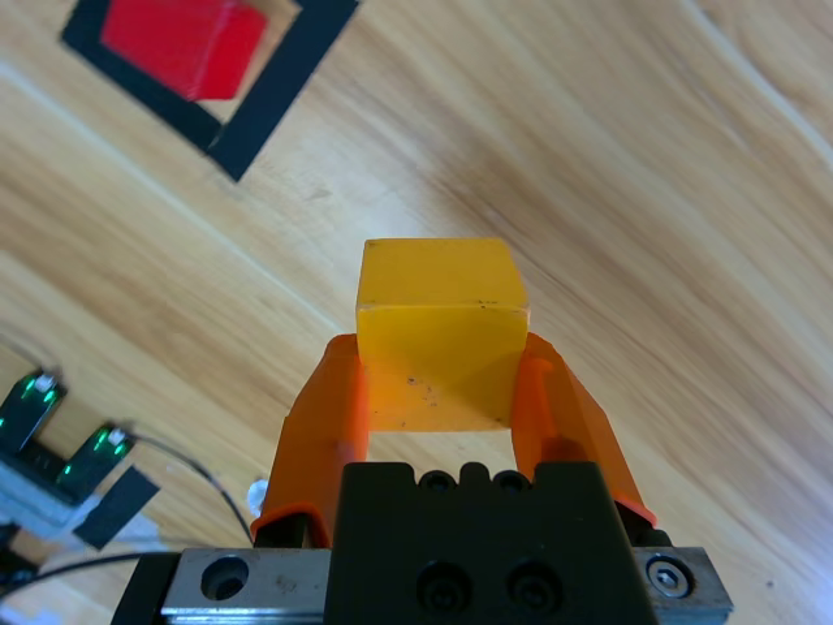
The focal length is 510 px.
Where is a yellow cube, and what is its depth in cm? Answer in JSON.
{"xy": [440, 306], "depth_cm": 12.0}
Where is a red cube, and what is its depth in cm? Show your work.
Pixel: (195, 46)
Edges: (112, 50), (254, 50)
Span in the image = 254 - 112 = 142 px
Actual span ≈ 5.6 cm
Depth = focal length · actual span / span in the image = 510 · 5.6 / 142 = 20.1 cm
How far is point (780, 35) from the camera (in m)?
0.208
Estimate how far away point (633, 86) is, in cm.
22.0
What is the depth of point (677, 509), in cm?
30.6
